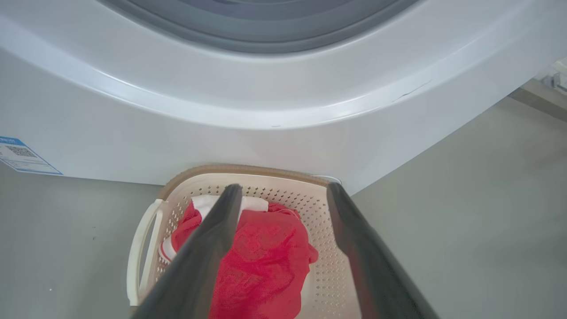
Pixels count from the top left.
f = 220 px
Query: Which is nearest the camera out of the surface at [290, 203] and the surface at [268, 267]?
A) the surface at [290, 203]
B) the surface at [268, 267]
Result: B
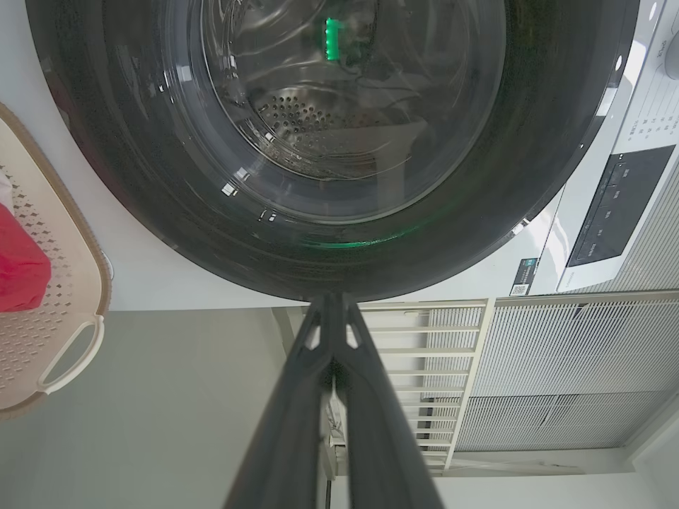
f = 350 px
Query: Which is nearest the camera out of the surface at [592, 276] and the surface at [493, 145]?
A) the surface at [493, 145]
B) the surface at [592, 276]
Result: A
